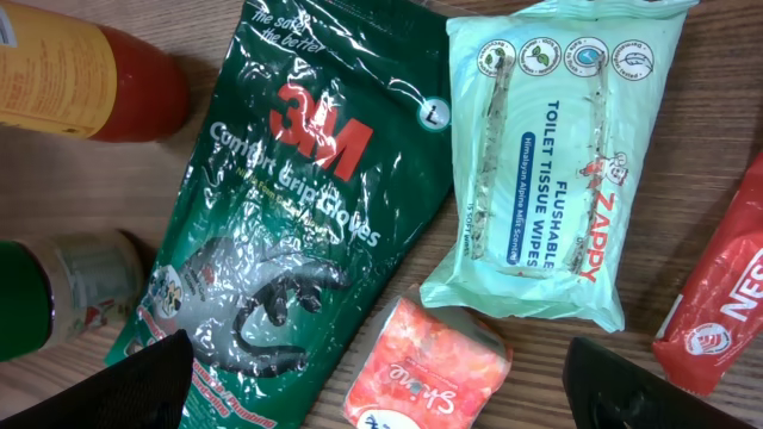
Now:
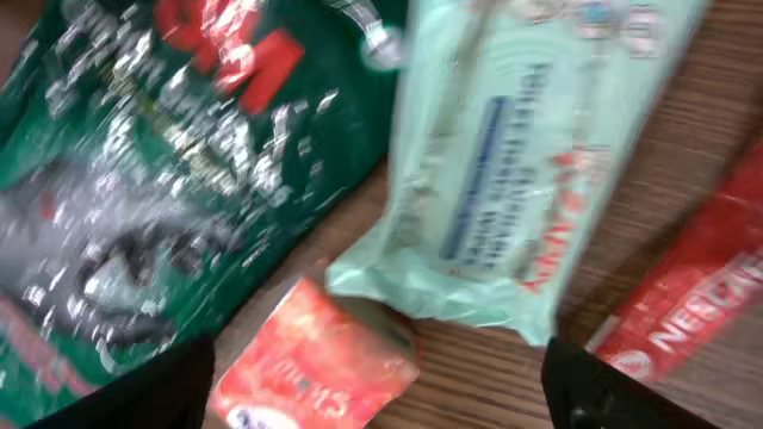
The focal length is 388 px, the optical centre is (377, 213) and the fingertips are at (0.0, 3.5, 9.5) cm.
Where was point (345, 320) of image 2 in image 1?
[441, 328]
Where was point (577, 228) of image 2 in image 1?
[613, 221]
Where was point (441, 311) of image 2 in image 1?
[518, 310]
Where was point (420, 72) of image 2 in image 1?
[466, 124]
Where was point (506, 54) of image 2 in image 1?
[525, 101]
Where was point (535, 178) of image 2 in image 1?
[570, 188]
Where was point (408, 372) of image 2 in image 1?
[500, 366]
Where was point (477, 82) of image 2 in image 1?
[507, 126]
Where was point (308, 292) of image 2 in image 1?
[407, 309]
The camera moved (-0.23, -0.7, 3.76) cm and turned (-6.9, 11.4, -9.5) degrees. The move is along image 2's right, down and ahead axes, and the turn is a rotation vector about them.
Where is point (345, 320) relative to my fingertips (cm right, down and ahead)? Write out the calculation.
Same point in image 1: (441, 328)
Lens distortion: small
Corrected for the turn = (441, 328) rotated by (6.9, -11.4, 9.5) degrees = (347, 280)
Shift in y = 280 - 320 = -40 px
Pixels from centre = 280 - 213 = 67 px
Depth = (focal length × move down - pixels from centre × move ahead) / shift = (388 × (-0.7) - 67 × 3.76) / (-40) = (-271.6 - 251.92) / (-40) = -523.52 / (-40) = 13.1 cm
Right of the camera = (x - centre x) × depth / focal length = (345 - 377) × 13.1 / 388 = -1.1 cm
Down from the camera = (y - centre y) × depth / focal length = (320 - 213) × 13.1 / 388 = 3.6 cm
From the fingertips = (right, down, depth) - fingertips = (-1.1, 3.6, 13.1) - (0.0, 3.5, 9.5) = (-1.1, 0.1, 3.6) cm
Between the fingers? no
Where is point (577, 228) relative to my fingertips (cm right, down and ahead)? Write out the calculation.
Same point in image 1: (613, 221)
Lens distortion: small
Corrected for the turn = (613, 221) rotated by (6.9, -11.4, 9.5) degrees = (517, 205)
Shift in x = 517 - 577 = -60 px
Pixels from centre = 517 - 377 = 140 px
Depth = (focal length × move right - pixels from centre × move ahead) / shift = (388 × (-0.23) - 140 × 3.76) / (-60) = (-89.24 - 526.4) / (-60) = -615.64 / (-60) = 10.3 cm
Right of the camera = (x - centre x) × depth / focal length = (577 - 377) × 10.3 / 388 = 5.3 cm
Down from the camera = (y - centre y) × depth / focal length = (228 - 213) × 10.3 / 388 = 0.4 cm
From the fingertips = (right, down, depth) - fingertips = (5.3, 0.4, 10.3) - (0.0, 3.5, 9.5) = (5.3, -3.1, 0.8) cm
Between the fingers? no
